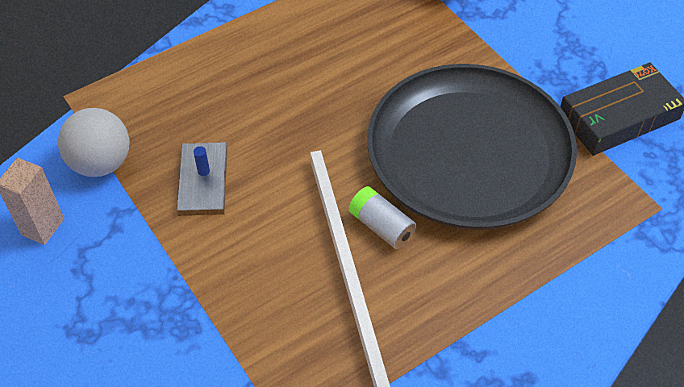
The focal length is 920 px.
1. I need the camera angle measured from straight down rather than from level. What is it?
About 36°.
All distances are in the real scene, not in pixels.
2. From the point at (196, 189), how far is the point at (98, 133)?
About 89 millimetres.
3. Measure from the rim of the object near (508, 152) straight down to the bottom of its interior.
About 16 millimetres.
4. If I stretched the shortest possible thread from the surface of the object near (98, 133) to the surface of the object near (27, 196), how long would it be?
About 32 millimetres.
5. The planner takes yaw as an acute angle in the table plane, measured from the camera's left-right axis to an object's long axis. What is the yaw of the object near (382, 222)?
About 45°.
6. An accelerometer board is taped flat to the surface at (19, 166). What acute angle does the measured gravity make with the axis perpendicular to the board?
About 0°.
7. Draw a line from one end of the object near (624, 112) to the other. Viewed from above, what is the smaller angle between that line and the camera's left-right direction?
About 26°.
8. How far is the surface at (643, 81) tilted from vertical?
About 90°.
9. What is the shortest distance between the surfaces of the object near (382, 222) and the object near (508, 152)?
About 6 millimetres.
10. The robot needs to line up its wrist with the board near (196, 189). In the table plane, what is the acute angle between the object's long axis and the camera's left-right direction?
About 88°.
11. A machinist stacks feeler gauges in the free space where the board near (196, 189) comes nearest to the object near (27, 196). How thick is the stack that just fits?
About 92 millimetres.
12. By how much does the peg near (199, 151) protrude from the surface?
About 27 millimetres.
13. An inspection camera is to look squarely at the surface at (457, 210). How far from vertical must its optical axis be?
About 1°.
